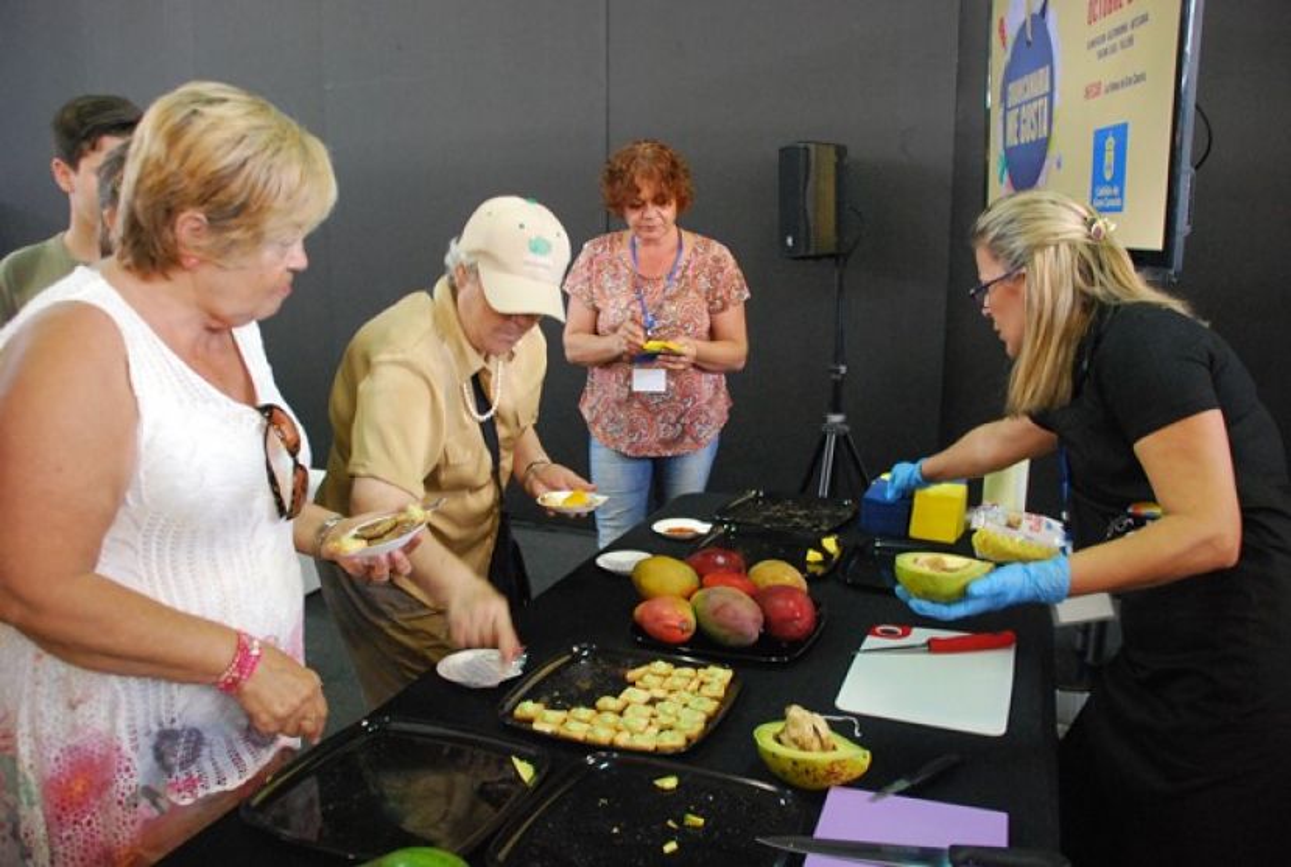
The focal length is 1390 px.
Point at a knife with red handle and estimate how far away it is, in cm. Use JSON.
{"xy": [953, 643], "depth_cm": 192.3}
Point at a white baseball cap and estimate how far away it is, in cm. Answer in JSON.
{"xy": [519, 256], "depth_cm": 206.6}
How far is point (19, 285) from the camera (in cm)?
289.0
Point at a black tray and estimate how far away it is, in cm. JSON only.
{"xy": [643, 813], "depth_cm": 154.6}
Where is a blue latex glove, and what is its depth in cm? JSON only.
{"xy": [1002, 590], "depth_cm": 190.9}
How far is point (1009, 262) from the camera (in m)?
2.050
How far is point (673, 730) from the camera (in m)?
1.680
